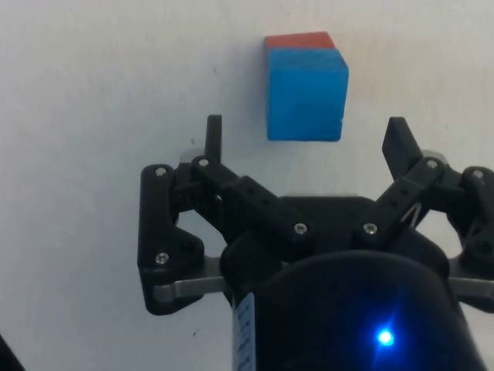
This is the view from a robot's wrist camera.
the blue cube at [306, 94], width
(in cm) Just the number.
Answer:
4.9
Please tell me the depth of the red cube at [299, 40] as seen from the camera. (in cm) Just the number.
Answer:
35.6
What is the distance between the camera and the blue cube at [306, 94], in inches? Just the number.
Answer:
11.5
